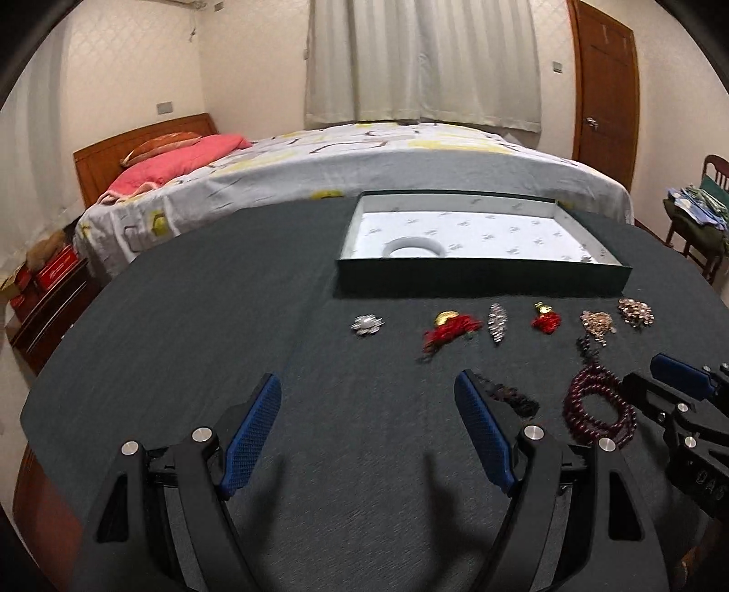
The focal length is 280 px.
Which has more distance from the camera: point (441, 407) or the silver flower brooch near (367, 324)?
silver flower brooch near (367, 324)
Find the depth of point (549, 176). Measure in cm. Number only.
49.9
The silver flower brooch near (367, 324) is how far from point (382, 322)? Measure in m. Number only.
0.014
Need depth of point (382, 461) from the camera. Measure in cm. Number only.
13.7
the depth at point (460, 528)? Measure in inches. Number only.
4.0
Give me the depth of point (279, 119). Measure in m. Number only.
1.658
